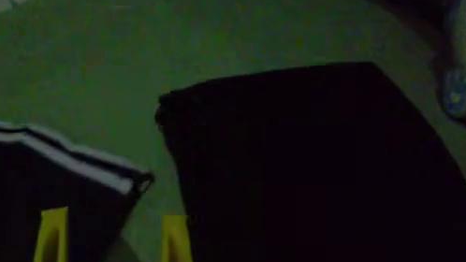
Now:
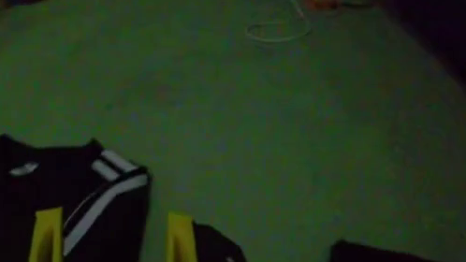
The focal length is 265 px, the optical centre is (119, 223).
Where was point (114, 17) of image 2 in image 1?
[9, 36]
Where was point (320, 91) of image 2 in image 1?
[158, 26]
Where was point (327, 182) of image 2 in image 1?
[158, 79]
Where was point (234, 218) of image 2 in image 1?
[87, 127]
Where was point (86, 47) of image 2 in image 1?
out of view
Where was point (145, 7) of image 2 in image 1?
[32, 20]
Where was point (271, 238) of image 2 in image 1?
[114, 128]
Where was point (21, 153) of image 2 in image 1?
out of view
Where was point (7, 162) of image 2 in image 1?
out of view
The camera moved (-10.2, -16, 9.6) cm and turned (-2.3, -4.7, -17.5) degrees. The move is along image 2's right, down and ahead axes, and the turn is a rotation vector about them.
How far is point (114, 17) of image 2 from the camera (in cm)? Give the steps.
Match in image 1: (9, 36)
Lens distortion: too large to triangulate
Estimated depth ≈ 71.5 cm
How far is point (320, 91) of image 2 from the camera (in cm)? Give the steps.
Match in image 1: (158, 26)
Lens distortion: too large to triangulate
Estimated depth ≈ 34.7 cm
